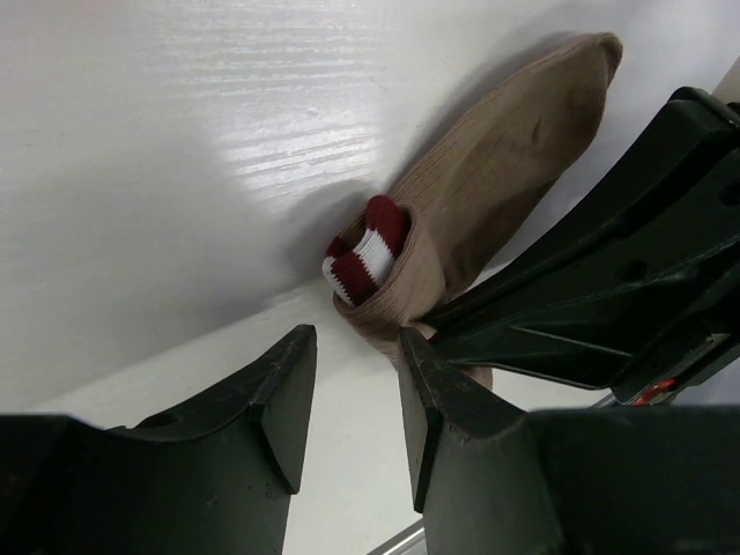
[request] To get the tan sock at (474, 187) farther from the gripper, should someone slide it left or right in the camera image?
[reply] right
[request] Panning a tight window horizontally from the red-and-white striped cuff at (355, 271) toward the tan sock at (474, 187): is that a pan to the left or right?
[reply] right
